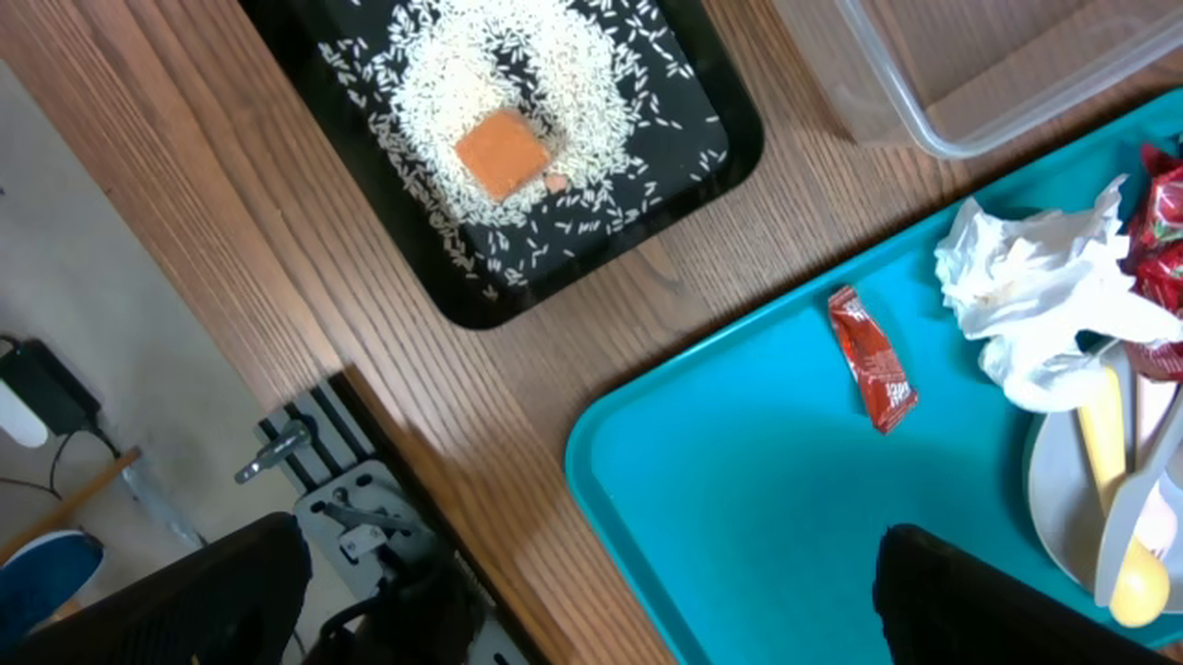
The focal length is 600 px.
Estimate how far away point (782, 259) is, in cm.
33.8
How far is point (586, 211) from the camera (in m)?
0.335
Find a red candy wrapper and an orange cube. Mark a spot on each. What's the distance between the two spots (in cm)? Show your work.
Red candy wrapper: at (890, 396), depth ≈ 33.2 cm
Orange cube: at (503, 154), depth ≈ 30.6 cm
Difference in the image plane ≈ 24.5 cm
Depth difference = 33.2 - 30.6 = 2.6 cm
Total distance = √(difference in the image plane² + depth difference²) = √(24.5² + 2.6²) = 24.6 cm
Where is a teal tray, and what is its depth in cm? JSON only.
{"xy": [742, 483], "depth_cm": 36.6}
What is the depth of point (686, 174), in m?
0.328
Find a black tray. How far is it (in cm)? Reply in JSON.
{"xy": [477, 298], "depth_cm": 35.0}
